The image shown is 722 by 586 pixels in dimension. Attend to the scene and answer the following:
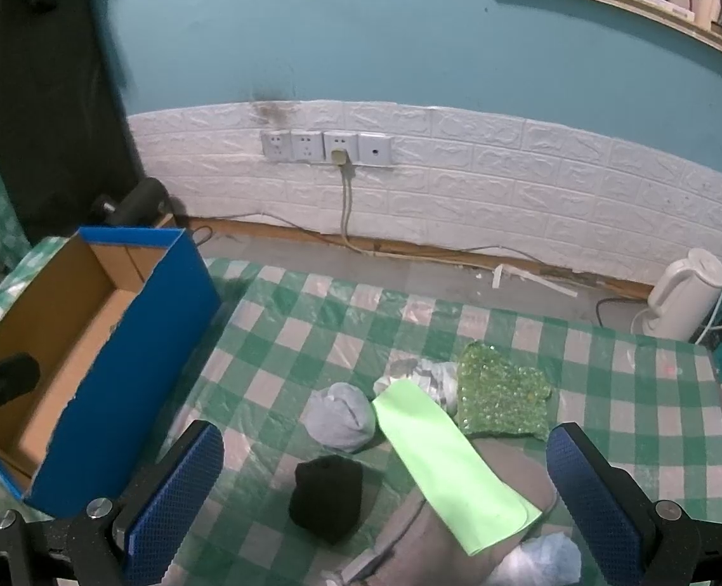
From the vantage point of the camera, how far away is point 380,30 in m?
0.656

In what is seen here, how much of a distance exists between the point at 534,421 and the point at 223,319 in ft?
1.129

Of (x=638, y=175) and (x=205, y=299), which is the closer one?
(x=205, y=299)

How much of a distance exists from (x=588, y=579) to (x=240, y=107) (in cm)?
107.9

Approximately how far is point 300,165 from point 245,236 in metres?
0.322

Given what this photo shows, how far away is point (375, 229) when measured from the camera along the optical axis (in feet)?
3.384

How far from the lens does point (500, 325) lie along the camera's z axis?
1.293 ft

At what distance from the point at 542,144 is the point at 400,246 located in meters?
0.459

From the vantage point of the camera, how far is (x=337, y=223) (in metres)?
1.054

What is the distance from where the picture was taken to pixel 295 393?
368 millimetres

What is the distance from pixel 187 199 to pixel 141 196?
0.168m

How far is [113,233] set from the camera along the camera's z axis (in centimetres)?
41.3

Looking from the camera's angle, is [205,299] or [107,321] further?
[107,321]

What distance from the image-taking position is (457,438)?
29.6 cm

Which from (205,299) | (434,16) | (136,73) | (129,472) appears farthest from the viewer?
(136,73)

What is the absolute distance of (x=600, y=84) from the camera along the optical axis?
582mm

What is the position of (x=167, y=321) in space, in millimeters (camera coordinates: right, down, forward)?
(-194, 26, 356)

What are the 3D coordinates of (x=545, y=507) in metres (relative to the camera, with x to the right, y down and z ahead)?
(0.156, 0.182, 0.271)

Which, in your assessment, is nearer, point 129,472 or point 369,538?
point 369,538

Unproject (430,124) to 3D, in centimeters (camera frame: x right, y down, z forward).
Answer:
(14.4, -36.4, 78.0)

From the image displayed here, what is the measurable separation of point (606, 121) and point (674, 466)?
0.669 m

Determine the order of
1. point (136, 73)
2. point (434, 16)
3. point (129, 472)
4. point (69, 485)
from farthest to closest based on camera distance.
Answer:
1. point (136, 73)
2. point (434, 16)
3. point (129, 472)
4. point (69, 485)

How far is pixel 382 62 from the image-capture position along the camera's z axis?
0.708 meters
